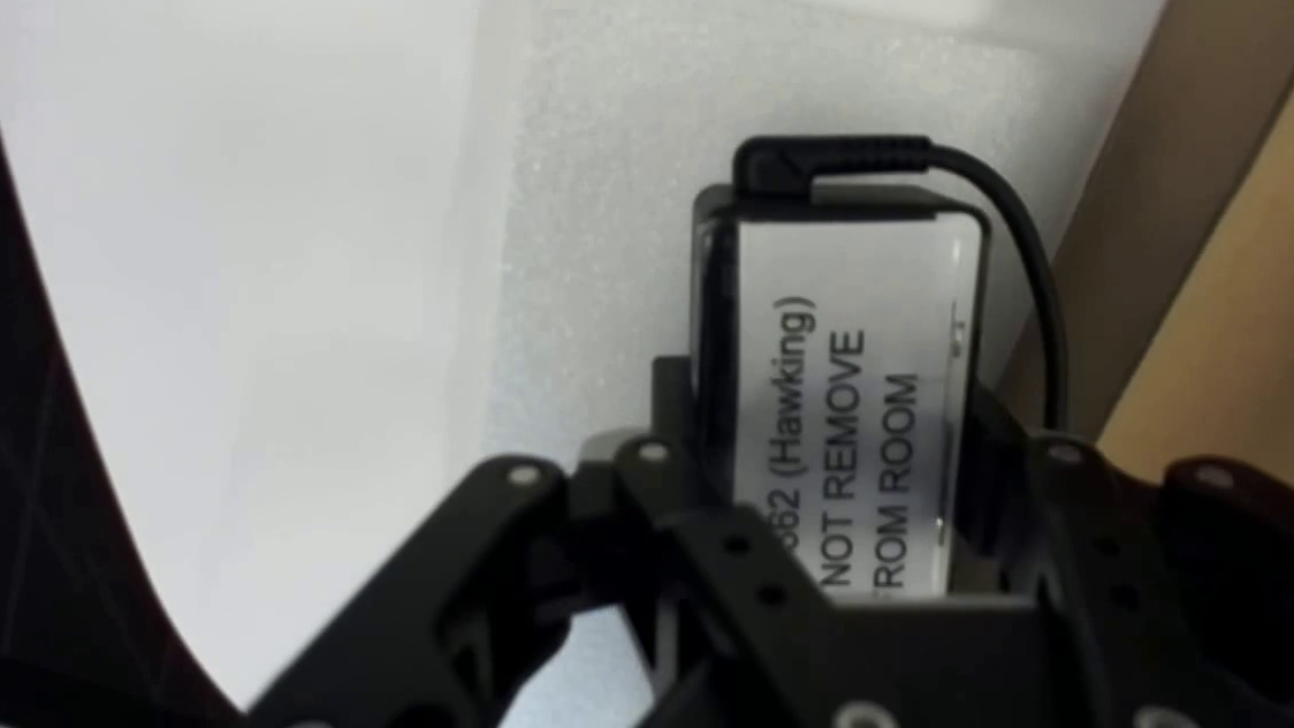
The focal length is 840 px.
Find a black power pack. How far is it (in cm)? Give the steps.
Location: (829, 349)
Edges: (690, 363), (974, 370)
Apparent size = √((974 − 690)² + (370 − 363)²) = 284 px
Real size ≈ 4.9 cm
Depth = focal length × real size / apparent size = 840 × 4.9 / 284 = 14.5 cm
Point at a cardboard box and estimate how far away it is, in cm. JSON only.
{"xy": [1172, 176], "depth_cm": 16.7}
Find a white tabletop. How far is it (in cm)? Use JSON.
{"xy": [251, 243], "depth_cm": 19.0}
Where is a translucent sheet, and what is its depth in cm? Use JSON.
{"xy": [598, 187], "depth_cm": 18.6}
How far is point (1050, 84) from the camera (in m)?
0.177
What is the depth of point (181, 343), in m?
0.199
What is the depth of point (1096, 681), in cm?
7.5
